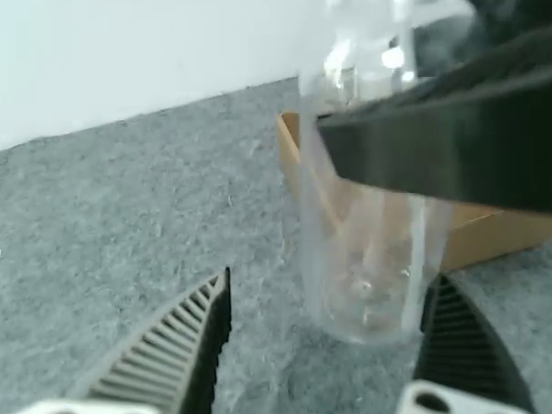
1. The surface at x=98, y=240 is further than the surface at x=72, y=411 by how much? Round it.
Roughly 9 inches
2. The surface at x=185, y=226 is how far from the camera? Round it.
Roughly 11 inches
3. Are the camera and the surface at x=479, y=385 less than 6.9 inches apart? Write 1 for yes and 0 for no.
1
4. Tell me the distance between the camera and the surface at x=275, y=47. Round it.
Roughly 17 inches
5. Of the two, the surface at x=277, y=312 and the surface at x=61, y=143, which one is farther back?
The surface at x=61, y=143
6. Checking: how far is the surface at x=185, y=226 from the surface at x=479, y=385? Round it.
Roughly 9 inches
